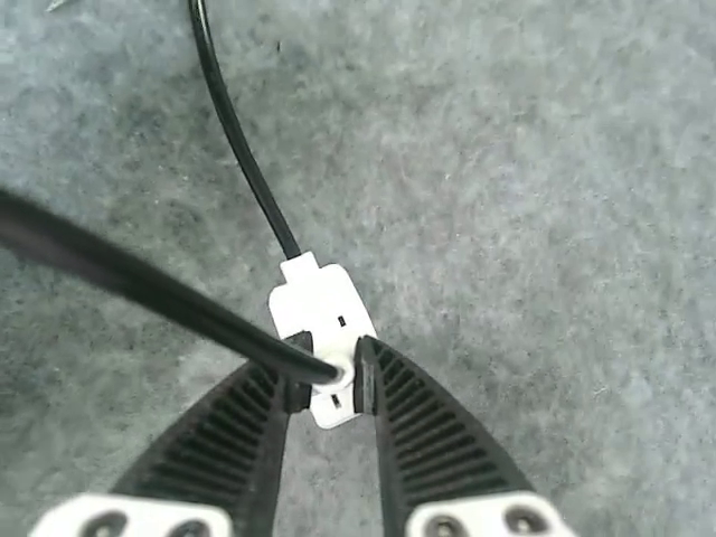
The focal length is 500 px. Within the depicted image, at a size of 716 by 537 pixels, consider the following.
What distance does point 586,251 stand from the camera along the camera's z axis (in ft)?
0.67

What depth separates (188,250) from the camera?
0.17m

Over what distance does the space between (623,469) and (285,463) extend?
135 mm

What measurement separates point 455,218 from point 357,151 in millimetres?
45

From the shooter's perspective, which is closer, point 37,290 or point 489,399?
point 37,290

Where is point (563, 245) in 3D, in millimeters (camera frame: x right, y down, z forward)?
(77, -10, 202)

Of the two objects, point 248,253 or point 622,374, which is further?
point 622,374

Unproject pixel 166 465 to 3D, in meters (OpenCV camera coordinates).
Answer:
(-0.033, 0.032, 0.082)

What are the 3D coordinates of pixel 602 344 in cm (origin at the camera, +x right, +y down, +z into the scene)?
(9.4, 3.0, 20.4)

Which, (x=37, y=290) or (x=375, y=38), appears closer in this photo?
(x=37, y=290)

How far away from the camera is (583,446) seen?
7.92 inches

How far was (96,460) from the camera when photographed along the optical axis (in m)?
0.17

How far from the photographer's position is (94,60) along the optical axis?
17.2 centimetres

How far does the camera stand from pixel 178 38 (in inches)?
6.97

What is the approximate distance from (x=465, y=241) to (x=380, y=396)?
0.10 m

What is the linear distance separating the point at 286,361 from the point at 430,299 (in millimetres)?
95

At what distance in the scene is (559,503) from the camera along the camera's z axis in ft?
0.65

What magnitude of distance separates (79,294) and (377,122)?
0.393 ft

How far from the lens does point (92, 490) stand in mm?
169

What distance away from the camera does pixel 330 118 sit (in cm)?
18.6

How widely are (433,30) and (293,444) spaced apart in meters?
0.16
